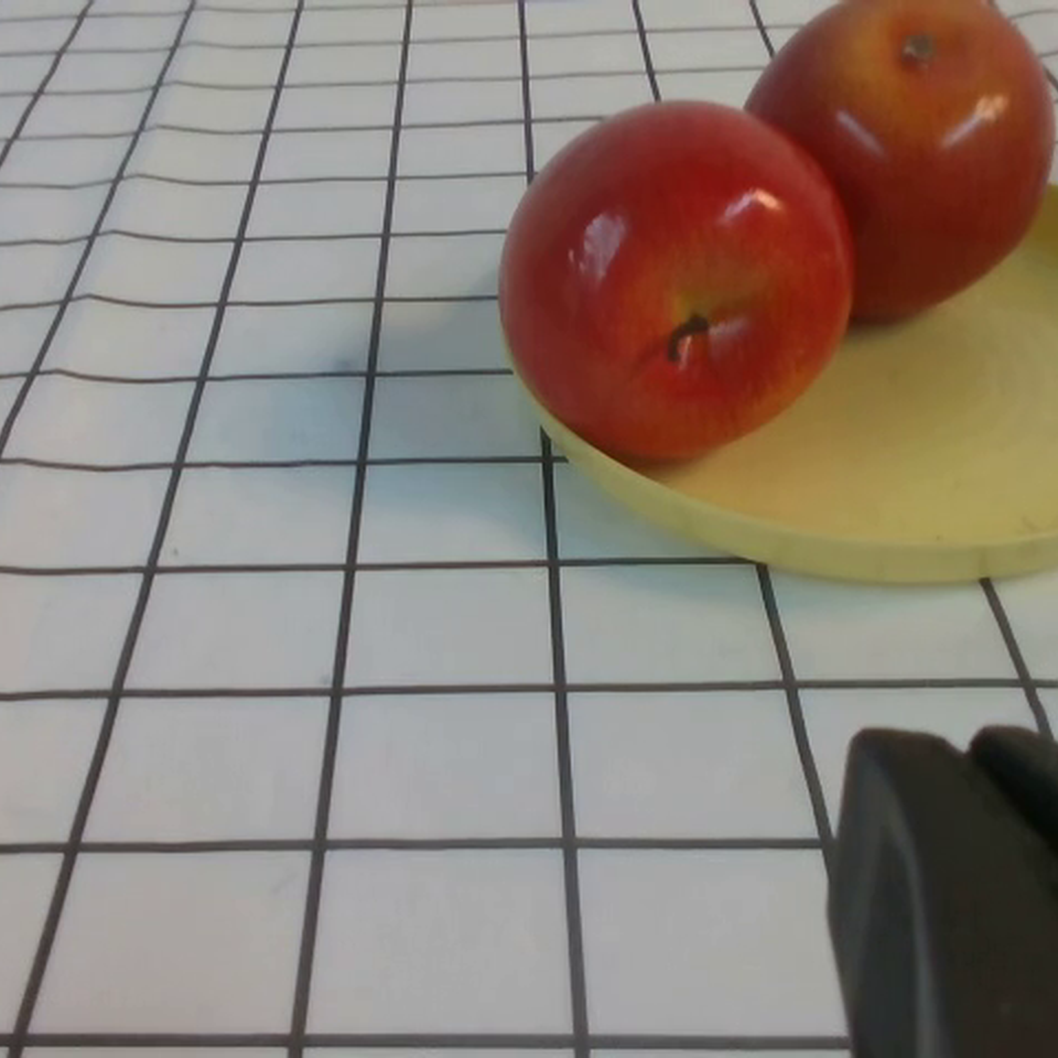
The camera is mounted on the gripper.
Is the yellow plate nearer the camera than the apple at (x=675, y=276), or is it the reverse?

The apple

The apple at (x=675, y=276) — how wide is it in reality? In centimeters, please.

8.0 centimetres

